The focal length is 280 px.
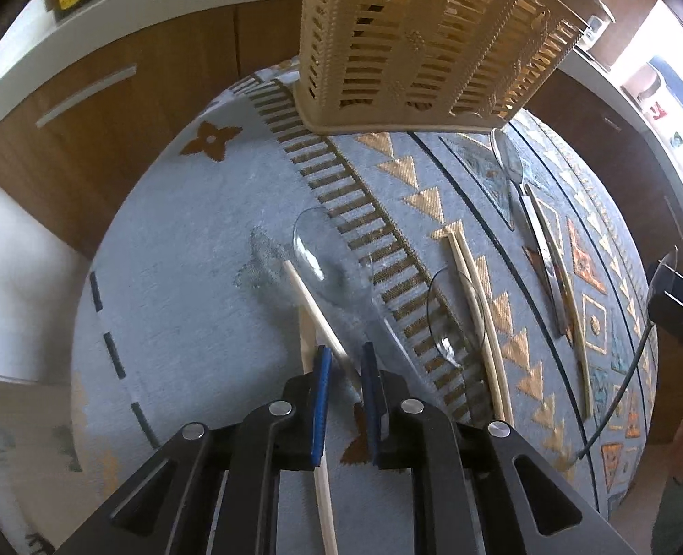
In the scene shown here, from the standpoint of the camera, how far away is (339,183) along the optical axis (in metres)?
0.158

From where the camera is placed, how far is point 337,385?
0.126 meters

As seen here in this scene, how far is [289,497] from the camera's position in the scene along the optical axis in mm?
105

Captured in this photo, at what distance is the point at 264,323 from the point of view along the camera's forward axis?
129 mm

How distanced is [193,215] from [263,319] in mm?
72

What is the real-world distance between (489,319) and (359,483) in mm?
112

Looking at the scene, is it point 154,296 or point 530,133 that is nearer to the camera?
point 154,296

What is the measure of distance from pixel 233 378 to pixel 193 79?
0.290 m

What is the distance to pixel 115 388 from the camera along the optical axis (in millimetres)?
105

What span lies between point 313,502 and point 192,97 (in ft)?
1.198

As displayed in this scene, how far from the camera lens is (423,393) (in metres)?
0.130

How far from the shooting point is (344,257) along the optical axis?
0.145m

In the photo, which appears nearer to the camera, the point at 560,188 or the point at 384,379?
the point at 384,379

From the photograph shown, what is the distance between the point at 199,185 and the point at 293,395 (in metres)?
0.130

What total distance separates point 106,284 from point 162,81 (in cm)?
22.4

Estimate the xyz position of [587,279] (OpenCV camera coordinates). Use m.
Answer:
(0.212, 0.000, 0.174)

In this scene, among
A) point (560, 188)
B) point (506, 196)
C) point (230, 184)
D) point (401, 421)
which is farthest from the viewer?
point (560, 188)

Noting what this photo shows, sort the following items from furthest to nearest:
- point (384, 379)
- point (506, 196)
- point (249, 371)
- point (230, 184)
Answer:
point (506, 196), point (230, 184), point (249, 371), point (384, 379)

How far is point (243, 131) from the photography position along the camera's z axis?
16.2 centimetres

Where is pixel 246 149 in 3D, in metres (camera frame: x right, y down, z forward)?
(-0.060, -0.081, 0.157)

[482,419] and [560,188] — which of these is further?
[560,188]

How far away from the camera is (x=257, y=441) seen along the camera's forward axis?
0.063m

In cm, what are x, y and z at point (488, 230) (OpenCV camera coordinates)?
(9.6, -3.2, 16.6)
